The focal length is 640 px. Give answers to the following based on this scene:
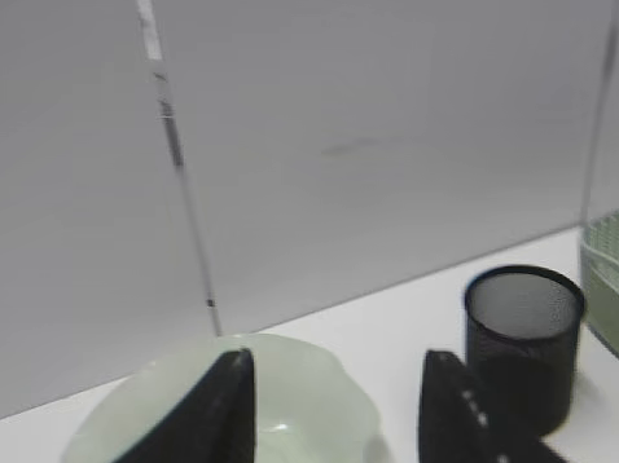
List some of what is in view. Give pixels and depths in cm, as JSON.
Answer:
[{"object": "plate", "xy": [354, 418], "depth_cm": 43.9}]

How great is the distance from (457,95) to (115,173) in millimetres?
288

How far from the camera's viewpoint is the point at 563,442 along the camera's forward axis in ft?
1.453

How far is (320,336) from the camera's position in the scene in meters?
0.571

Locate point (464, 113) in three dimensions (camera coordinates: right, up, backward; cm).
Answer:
(13.5, 10.4, -55.5)

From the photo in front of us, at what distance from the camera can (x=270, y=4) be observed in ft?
1.480

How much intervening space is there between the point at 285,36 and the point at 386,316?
0.860 feet

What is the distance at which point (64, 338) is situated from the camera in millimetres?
537

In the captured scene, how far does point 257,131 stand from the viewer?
1.636 feet

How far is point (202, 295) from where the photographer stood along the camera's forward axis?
564mm

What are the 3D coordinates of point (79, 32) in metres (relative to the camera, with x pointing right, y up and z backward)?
(-0.150, 0.130, -0.420)

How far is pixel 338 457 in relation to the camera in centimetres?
44.2

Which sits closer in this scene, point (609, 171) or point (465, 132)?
point (465, 132)

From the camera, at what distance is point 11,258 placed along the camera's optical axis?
0.486 metres

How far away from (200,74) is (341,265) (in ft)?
0.750

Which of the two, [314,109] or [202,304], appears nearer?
[314,109]

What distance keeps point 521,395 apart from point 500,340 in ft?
0.168

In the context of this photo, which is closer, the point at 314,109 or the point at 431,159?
the point at 314,109
